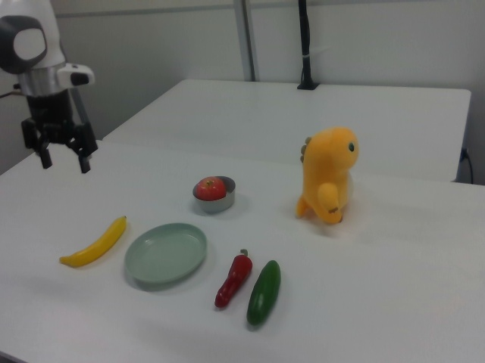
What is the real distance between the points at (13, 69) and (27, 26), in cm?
7.2
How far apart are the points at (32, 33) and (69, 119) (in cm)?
18.5
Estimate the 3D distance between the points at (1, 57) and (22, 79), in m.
0.115
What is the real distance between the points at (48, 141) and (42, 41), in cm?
21.6
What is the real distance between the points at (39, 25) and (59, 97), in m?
0.137
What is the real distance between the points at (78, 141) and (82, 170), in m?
0.058
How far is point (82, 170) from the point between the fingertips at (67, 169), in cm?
5.0
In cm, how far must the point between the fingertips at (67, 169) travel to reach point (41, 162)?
5.6
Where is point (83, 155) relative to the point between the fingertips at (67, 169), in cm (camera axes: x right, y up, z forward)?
4.8, 2.6, -4.1
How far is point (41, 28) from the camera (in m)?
0.760
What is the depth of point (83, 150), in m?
0.892
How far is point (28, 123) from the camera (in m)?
0.907
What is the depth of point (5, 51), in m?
0.704
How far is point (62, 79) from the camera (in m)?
0.834
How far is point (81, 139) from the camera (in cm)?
88.0
